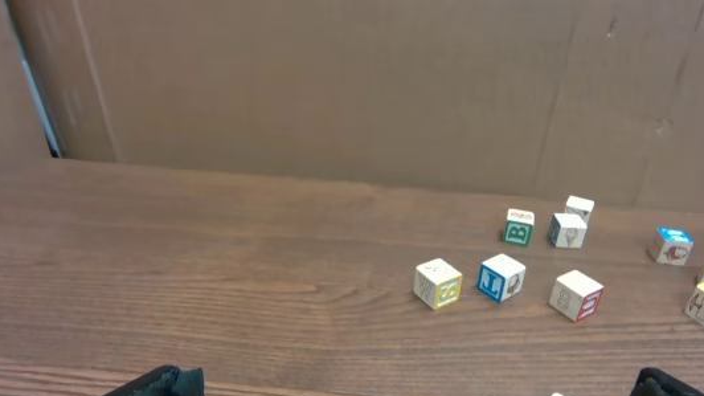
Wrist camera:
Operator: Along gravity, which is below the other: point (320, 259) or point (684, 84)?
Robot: point (320, 259)
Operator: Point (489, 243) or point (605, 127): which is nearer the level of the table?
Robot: point (489, 243)
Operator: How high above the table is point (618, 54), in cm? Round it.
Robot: 20
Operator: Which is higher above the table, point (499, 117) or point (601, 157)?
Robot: point (499, 117)
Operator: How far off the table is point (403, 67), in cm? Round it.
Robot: 16
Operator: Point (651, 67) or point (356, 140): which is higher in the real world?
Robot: point (651, 67)
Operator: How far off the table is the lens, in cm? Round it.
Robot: 24
